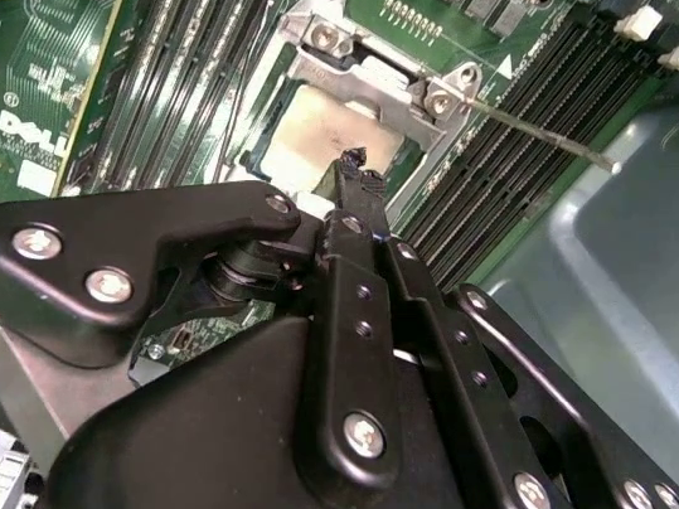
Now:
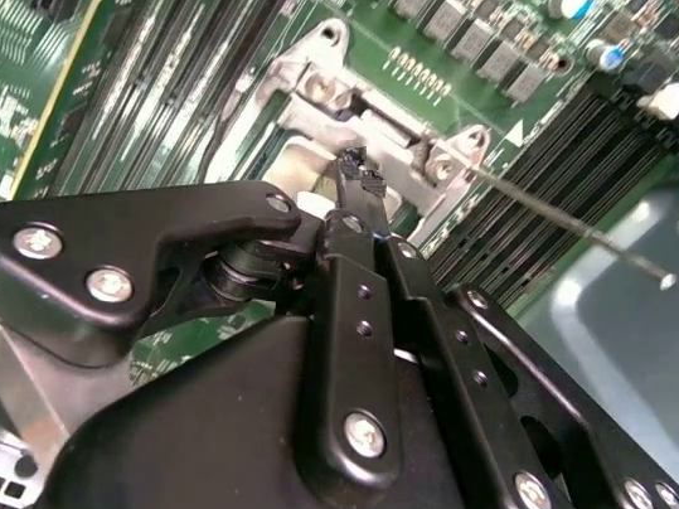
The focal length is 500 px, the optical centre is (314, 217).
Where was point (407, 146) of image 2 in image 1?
[406, 87]
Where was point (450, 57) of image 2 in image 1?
[439, 0]
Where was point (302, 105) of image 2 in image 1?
[308, 57]
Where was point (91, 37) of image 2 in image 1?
[126, 5]
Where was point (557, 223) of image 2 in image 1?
[551, 147]
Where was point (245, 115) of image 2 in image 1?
[260, 67]
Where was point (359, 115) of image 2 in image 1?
[360, 62]
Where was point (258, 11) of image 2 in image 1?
out of view
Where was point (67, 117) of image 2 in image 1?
[110, 77]
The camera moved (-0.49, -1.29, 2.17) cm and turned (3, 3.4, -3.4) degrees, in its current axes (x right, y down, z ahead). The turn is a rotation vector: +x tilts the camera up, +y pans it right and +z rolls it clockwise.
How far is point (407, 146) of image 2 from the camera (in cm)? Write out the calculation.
Same point in image 1: (406, 87)
Lens distortion: small
Without the rotation = (406, 87) rotated by (-3, -3.4, 3.4) degrees = (381, 120)
Shift in x = 381 − 407 = -26 px
Pixels from centre = 381 − 314 = 67 px
Depth = (focal length × move right − pixels from centre × move ahead) ÷ shift = (500 × (-0.49) − 67 × 2.17) ÷ (-26) = (-245 − 145.39) ÷ (-26) = -390.39 ÷ (-26) = 15.0 cm
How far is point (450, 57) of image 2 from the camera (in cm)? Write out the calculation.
Same point in image 1: (439, 0)
Lens distortion: small
Without the rotation = (439, 0) rotated by (-3, -3.4, 3.4) degrees = (417, 40)
Shift in x = 417 − 450 = -33 px
Pixels from centre = 417 − 314 = 103 px
Depth = (focal length × move right − pixels from centre × move ahead) ÷ shift = (500 × (-0.49) − 103 × 2.17) ÷ (-33) = (-245 − 223.51) ÷ (-33) = -468.51 ÷ (-33) = 14.2 cm
